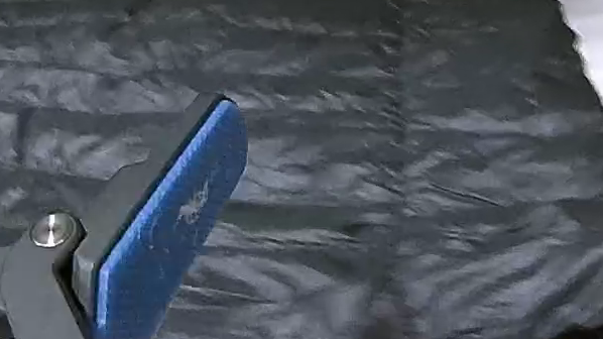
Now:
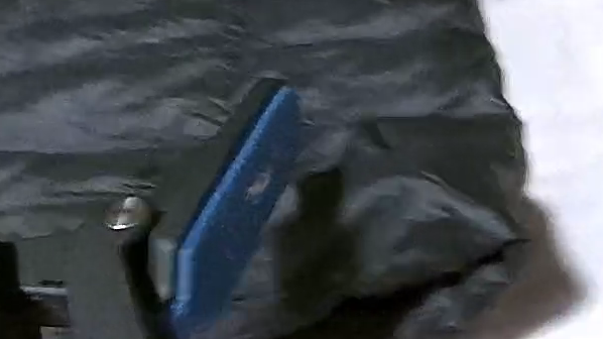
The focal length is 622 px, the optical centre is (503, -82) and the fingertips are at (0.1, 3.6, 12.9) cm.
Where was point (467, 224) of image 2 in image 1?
out of view
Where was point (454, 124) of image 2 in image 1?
out of view
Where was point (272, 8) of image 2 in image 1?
[427, 95]
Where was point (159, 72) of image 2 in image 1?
[324, 138]
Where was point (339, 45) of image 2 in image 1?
[503, 137]
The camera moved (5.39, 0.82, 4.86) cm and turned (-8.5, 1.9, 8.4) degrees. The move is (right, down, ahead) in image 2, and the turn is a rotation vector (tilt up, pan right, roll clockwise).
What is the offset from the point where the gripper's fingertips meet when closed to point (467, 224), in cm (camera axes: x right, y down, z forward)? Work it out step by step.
Match in image 1: out of view, so can't triangulate
Estimated depth: about 9.6 cm
Right of the camera: about -0.6 cm
Down from the camera: about 5.2 cm
Offset = (right, down, depth) - fingertips = (-0.6, 5.2, 9.6) - (0.1, 3.6, 12.9) = (-0.7, 1.6, -3.3) cm
Between the fingers? maybe
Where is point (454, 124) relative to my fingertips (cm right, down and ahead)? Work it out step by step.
Match in image 1: out of view, so can't triangulate
Estimated depth: about 15.2 cm
Right of the camera: about -1.3 cm
Down from the camera: about 5.2 cm
Offset = (right, down, depth) - fingertips = (-1.3, 5.2, 15.2) - (0.1, 3.6, 12.9) = (-1.4, 1.6, 2.3) cm
Between the fingers? no
